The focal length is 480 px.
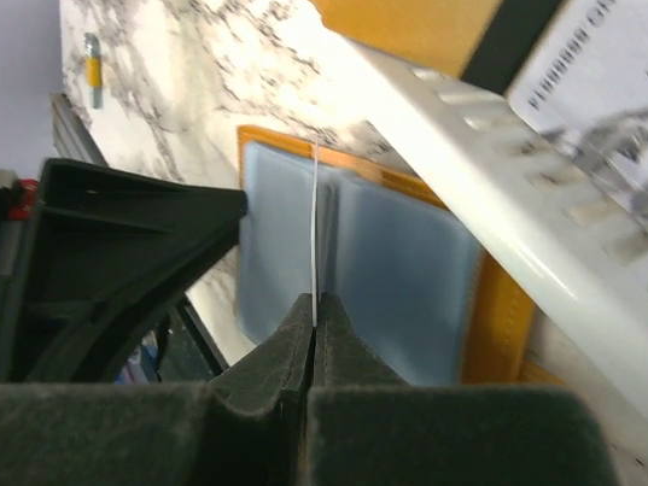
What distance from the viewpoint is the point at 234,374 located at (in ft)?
0.281

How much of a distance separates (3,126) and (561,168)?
26.57 inches

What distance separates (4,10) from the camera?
1.697 ft

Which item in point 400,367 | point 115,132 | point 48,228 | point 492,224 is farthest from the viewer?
point 115,132

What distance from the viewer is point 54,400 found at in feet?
0.112

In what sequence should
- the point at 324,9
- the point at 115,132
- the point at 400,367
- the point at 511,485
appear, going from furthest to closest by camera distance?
1. the point at 115,132
2. the point at 400,367
3. the point at 324,9
4. the point at 511,485

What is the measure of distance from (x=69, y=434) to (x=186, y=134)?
0.276 meters

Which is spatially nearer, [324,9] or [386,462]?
[386,462]

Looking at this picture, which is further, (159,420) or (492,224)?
(492,224)

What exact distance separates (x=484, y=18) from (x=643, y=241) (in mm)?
56

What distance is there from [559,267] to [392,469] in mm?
56

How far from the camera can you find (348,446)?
31mm

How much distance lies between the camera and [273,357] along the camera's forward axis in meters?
0.093

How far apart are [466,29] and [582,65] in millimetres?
25

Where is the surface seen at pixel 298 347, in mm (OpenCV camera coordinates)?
(-5, 22, 98)

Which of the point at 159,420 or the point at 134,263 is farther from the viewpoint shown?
the point at 134,263

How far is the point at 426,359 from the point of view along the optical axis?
15.1 cm

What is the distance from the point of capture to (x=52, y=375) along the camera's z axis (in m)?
0.158

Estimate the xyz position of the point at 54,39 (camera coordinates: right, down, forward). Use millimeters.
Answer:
(-316, -239, 560)

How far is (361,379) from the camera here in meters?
0.081

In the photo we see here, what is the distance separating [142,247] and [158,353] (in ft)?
0.762

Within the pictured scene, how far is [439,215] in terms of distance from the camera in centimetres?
13.8

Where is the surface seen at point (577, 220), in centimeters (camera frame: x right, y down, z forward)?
(4.5, -0.4, 8.3)
